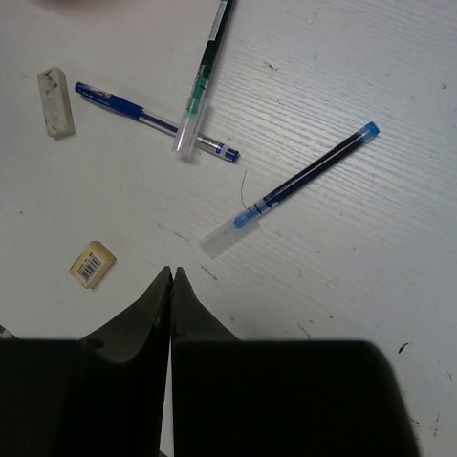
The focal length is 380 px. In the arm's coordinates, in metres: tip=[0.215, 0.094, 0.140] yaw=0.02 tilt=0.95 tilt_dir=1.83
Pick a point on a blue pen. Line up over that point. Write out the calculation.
Blue pen: at (242, 223)
Going straight down, the gripper lands at: (234, 260)
Gap right in the picture ≈ 0.007 m
Gap up in the picture ≈ 0.027 m
Picture right, in the arm's axes = (cos(yaw), sin(yaw)) = (cos(0.02), sin(0.02)) = (1.000, 0.020)
Picture up, in the arm's axes = (-sin(yaw), cos(yaw)) = (-0.020, 1.000)
Move = gap right × picture right + gap up × picture up = 0.007 × (1.000, 0.020) + 0.027 × (-0.020, 1.000) = (0.006, 0.027) m
New position = tip + move = (0.215, 0.094) + (0.006, 0.027) = (0.221, 0.121) m
Length of the move = √(0.006² + 0.027²) = 0.028 m
Lined up before the move (within 0.02 m)? 0.028 ≥ 0.02, so no
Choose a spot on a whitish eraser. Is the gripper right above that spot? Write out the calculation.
Whitish eraser: at (51, 81)
Going straight down, the gripper lands at: (234, 260)
Gap right in the picture ≈ -0.151 m
Gap up in the picture ≈ 0.145 m
Picture right, in the arm's axes = (cos(yaw), sin(yaw)) = (cos(0.02), sin(0.02)) = (1.000, 0.020)
Picture up, in the arm's axes = (-sin(yaw), cos(yaw)) = (-0.020, 1.000)
Move = gap right × picture right + gap up × picture up = -0.151 × (1.000, 0.020) + 0.145 × (-0.020, 1.000) = (-0.154, 0.142) m
New position = tip + move = (0.215, 0.094) + (-0.154, 0.142) = (0.061, 0.236) m
Length of the move = √((-0.154)² + 0.142²) = 0.209 m
Lined up (within 0.02 m)? 0.209 ≥ 0.02, so no
